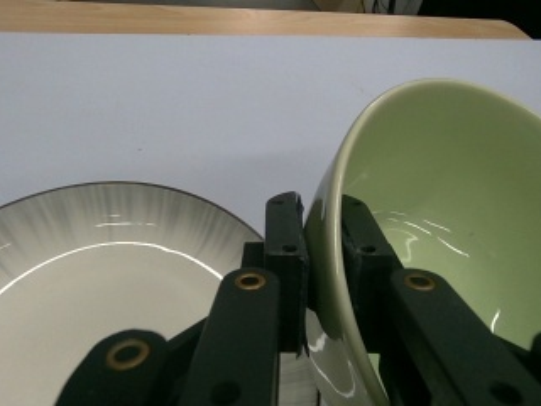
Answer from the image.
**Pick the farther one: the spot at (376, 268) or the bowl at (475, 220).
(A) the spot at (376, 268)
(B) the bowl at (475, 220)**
(B) the bowl at (475, 220)

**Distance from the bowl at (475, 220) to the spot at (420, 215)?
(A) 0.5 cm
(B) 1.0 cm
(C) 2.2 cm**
(C) 2.2 cm

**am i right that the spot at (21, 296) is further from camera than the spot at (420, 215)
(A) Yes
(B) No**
(A) Yes

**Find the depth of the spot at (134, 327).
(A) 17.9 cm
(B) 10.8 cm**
(A) 17.9 cm

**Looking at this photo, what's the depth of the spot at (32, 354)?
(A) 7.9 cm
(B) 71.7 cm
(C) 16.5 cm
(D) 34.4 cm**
(C) 16.5 cm

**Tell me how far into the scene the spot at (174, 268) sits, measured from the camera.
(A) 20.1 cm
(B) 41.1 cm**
(A) 20.1 cm

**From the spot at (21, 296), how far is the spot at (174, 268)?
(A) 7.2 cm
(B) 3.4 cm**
(A) 7.2 cm

